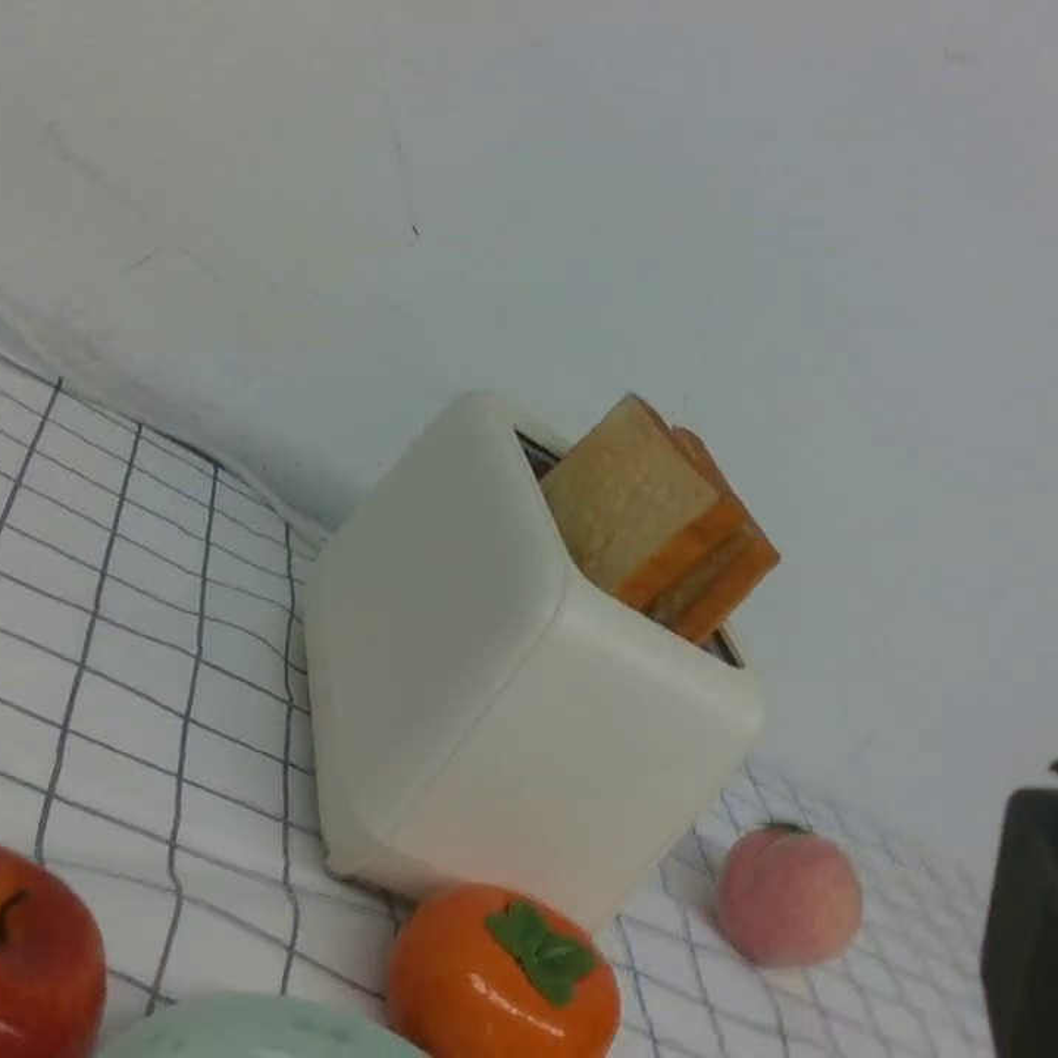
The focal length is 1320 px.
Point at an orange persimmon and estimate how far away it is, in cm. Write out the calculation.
Position in the image: (503, 982)
Opposite edges: (388, 971), (612, 971)
Size in pixels = 612 - 388 = 224 px
Physical size ≈ 8.6 cm
Depth = focal length * physical size / size in pixels = 1320 * 8.6 / 224 = 50.7 cm
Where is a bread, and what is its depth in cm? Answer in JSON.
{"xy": [647, 516], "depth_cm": 53.2}
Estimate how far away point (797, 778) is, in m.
0.99
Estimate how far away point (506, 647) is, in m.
0.48
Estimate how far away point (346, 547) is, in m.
0.66
